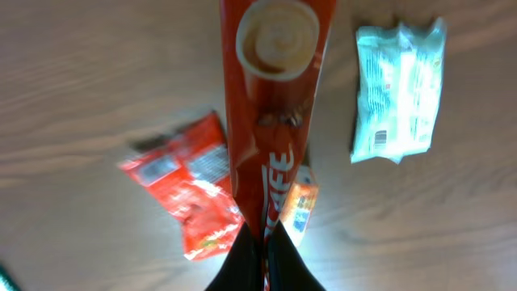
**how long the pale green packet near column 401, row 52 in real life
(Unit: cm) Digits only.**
14.3

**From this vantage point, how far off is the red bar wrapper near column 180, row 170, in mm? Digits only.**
266

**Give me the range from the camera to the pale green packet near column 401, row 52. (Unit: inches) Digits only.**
9.4

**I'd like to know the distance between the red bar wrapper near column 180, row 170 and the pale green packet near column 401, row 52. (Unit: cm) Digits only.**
23.8

